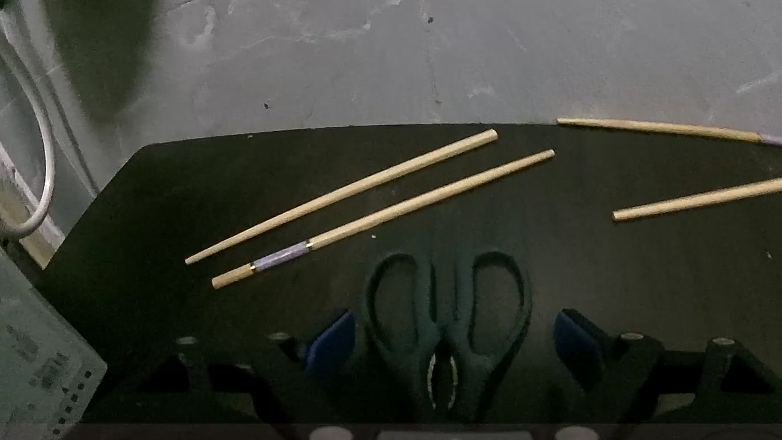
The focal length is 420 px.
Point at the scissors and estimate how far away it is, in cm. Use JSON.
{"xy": [478, 374], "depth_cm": 17.2}
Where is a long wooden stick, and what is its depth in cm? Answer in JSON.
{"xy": [475, 180], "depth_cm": 25.7}
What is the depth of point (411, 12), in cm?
25.8
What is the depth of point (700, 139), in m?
0.270
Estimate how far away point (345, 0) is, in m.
0.256
